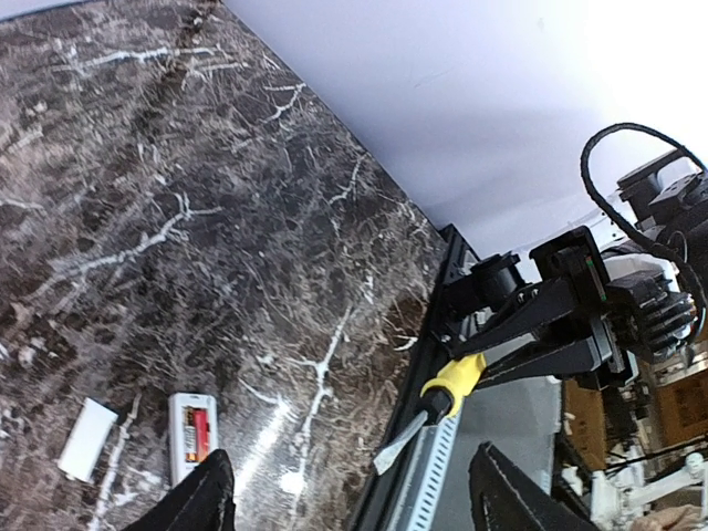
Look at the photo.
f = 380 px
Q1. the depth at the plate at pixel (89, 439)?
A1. The z-distance from the camera to the plate at pixel (89, 439) is 219 millimeters.

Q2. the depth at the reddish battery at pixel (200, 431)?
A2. The z-distance from the camera to the reddish battery at pixel (200, 431) is 269 millimeters.

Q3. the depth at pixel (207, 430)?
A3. The z-distance from the camera to pixel (207, 430) is 273 millimeters.

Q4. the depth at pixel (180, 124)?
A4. The z-distance from the camera to pixel (180, 124) is 410 millimeters.

